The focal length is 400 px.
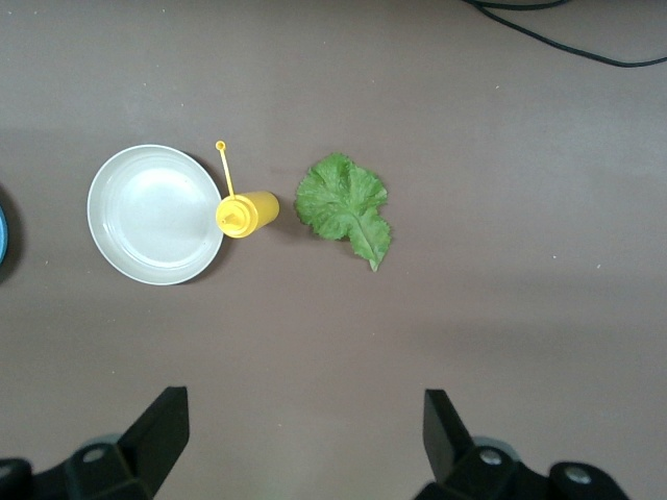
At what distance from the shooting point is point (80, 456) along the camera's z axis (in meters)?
0.104

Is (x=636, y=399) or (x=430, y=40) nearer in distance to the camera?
(x=430, y=40)

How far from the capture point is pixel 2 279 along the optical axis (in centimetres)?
62.1

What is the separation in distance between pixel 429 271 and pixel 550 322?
0.641ft

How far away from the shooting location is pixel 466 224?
1.879ft

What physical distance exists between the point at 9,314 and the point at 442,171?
0.698 meters

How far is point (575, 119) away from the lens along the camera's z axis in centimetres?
54.1

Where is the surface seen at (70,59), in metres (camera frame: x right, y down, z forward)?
(-0.372, -0.269, 0.559)

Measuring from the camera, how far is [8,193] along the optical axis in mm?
596

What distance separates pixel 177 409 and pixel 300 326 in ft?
1.550

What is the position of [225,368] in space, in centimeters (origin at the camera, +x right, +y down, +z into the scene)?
(-17.2, 18.2, 62.8)

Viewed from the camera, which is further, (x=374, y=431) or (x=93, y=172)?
(x=374, y=431)

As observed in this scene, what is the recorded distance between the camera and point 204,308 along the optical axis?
61.3 centimetres

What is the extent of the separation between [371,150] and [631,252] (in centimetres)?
39.6

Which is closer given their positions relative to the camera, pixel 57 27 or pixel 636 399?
pixel 57 27

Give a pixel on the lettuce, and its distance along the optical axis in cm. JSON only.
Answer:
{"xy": [344, 203], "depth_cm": 56.2}

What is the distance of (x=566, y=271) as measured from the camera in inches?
22.71

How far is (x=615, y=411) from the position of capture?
609 millimetres
